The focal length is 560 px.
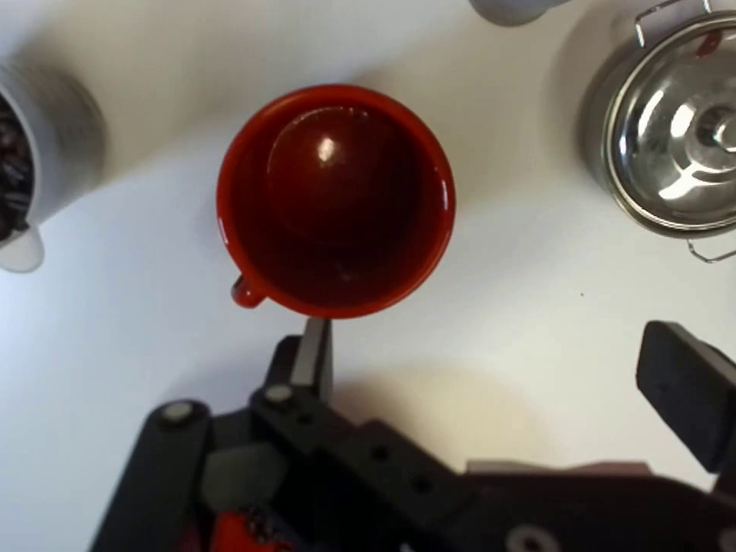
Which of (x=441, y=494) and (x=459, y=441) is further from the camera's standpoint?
(x=459, y=441)

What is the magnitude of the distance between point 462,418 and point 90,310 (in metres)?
0.228

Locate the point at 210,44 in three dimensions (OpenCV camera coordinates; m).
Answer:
(-0.077, -0.113, 0.276)

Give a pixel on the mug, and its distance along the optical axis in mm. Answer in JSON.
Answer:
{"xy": [338, 199], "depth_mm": 300}

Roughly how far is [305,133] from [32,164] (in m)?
0.122

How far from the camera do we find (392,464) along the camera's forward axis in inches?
3.48

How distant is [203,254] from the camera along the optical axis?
0.308 m

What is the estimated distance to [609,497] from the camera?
0.295ft

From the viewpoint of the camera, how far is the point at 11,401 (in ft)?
1.068

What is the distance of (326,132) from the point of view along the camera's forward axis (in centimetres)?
28.8

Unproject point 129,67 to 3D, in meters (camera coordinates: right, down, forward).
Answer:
(-0.115, -0.102, 0.276)

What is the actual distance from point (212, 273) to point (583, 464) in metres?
0.268

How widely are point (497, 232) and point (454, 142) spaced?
0.057 metres

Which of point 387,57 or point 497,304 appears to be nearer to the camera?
point 387,57

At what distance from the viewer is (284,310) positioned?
0.322m

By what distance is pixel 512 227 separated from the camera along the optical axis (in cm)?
31.5

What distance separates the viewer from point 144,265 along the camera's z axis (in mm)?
307

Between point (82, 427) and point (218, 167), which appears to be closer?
point (218, 167)
